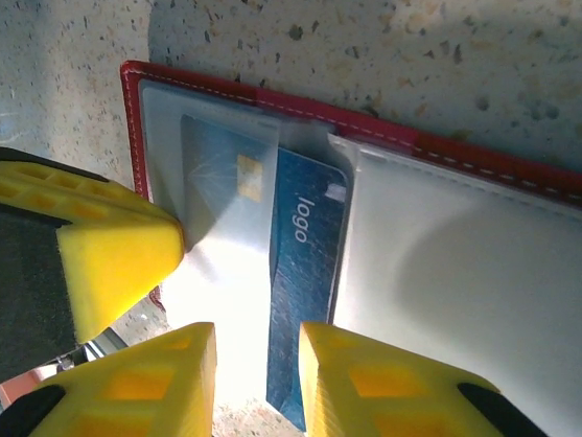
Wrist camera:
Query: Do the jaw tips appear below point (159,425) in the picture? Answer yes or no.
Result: No.
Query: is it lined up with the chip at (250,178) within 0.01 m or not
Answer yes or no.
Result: no
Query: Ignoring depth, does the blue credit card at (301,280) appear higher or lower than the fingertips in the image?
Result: In the image, the blue credit card at (301,280) appears higher than the fingertips.
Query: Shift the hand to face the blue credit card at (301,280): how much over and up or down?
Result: I'd say 0.011 m right and 0.008 m up.
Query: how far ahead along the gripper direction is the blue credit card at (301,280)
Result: 0.012 m in the pointing direction.
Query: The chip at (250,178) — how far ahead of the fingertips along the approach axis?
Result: About 0.023 m, forward only.
